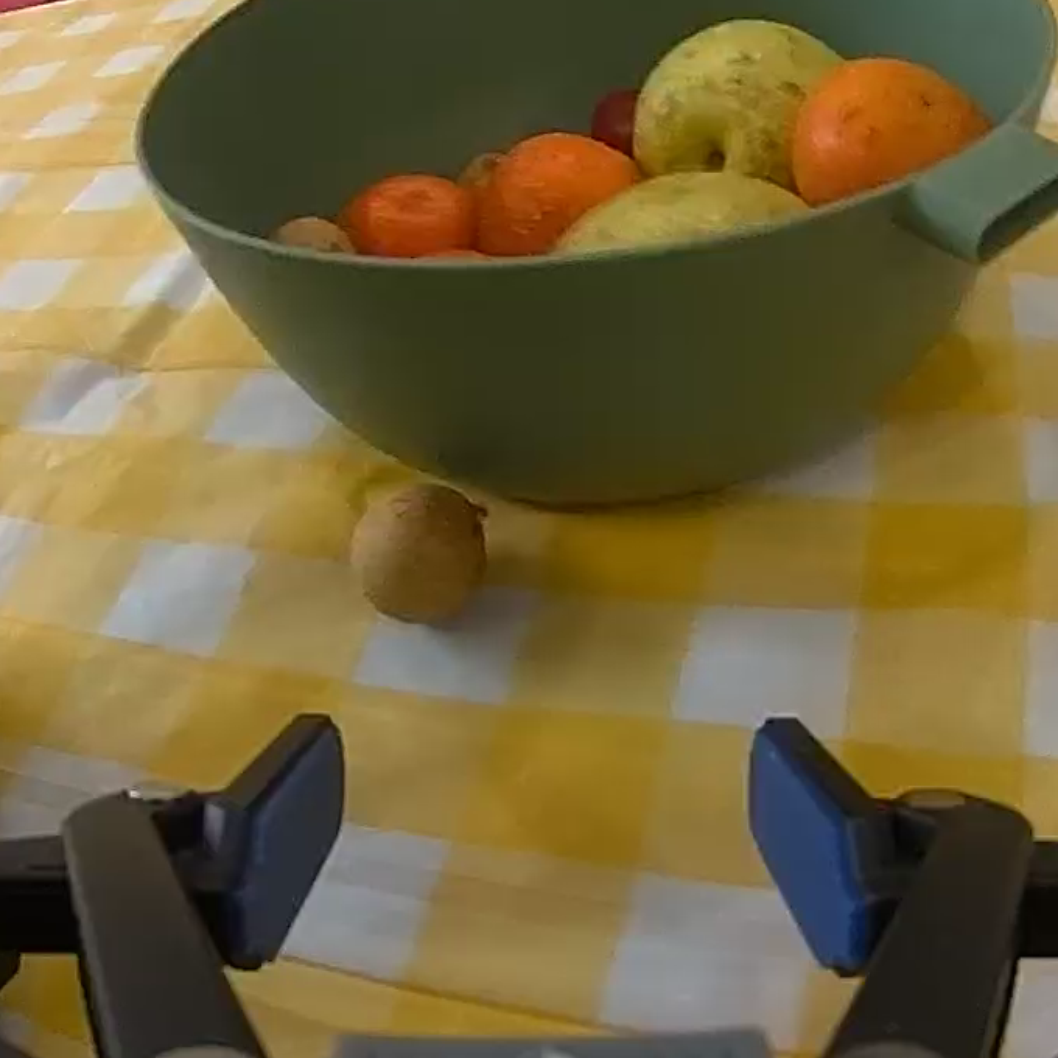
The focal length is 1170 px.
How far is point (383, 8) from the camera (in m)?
0.293
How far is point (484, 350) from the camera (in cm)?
17.8
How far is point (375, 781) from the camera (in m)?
0.197
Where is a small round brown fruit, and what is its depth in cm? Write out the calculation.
Position in the image: (419, 550)
Opposite edges: (418, 478), (418, 624)
Size in the image = 624 − 478 = 146 px
True size ≈ 2.7 cm
Distance from the camera = focal length × true size / size in the image = 1170 × 2.7 / 146 = 21.6 cm
